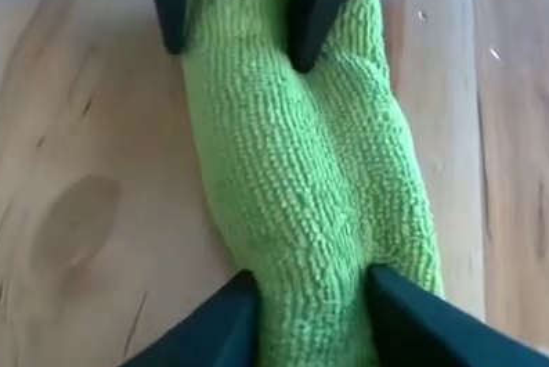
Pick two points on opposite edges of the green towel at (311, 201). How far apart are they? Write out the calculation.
Real size ~ 5.2 cm
Opposite edges: (216, 221), (421, 180)
Size in pixels = sqrt((421 - 216)**2 + (221 - 180)**2) = 209 px
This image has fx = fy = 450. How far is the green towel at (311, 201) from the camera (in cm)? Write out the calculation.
Depth = focal length * real size / size in pixels = 450 * 5.2 / 209 = 11.2 cm
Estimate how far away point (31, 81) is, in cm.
11.6
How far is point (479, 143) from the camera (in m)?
0.133
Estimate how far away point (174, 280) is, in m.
0.105
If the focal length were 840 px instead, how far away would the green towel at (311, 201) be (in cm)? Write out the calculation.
Depth = focal length * real size / size in pixels = 840 * 5.2 / 209 = 20.9 cm
